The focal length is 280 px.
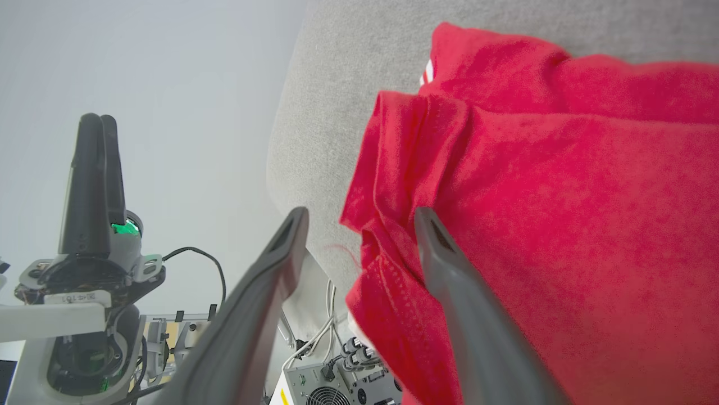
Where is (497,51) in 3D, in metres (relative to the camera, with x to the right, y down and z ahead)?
(0.061, -0.065, 0.118)

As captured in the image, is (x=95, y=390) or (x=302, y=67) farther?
(x=302, y=67)

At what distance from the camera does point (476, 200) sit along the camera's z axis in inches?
4.73

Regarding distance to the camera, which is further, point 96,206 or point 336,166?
point 336,166

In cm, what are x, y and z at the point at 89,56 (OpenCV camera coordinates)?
(-48.5, -26.1, 47.4)

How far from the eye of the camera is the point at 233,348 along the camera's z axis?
0.06 meters

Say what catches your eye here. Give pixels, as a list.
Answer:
- fan [325,392]
- garment [562,224]

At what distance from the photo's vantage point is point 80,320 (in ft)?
0.52

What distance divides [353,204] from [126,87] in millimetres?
619

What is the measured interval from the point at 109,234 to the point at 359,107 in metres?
0.19

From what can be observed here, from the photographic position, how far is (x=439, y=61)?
0.455 feet

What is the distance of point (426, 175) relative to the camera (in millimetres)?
126

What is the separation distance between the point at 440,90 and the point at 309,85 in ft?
0.72

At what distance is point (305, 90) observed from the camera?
0.32m

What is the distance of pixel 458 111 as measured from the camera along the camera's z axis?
12.2cm

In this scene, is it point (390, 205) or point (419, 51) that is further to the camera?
point (419, 51)

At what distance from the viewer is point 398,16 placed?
194 mm

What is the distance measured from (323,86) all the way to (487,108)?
20.0 centimetres
